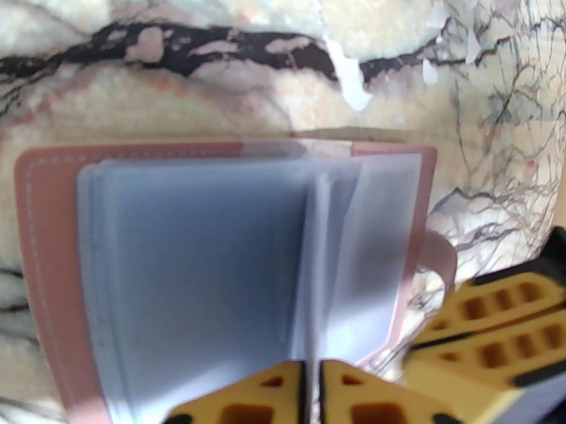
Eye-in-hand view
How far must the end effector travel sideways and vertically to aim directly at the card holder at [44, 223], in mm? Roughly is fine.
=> Left: 52 mm, then up: 46 mm
